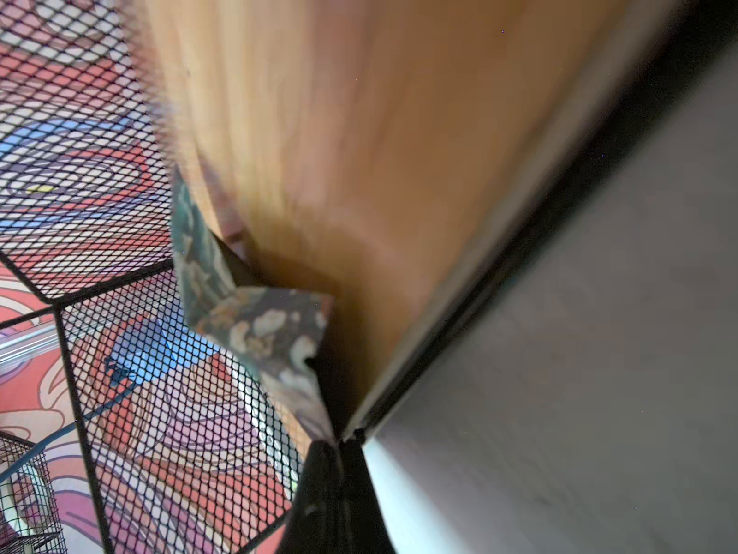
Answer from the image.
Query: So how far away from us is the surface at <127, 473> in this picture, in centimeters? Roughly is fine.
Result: ~46 centimeters.
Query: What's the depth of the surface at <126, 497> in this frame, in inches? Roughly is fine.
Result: ~17 inches.
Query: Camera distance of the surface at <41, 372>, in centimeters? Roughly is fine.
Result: ~52 centimeters.
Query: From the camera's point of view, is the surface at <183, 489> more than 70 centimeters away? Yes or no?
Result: No.
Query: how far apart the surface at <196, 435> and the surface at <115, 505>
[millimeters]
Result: ~129 millimeters.
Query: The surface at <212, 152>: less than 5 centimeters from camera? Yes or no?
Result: No.
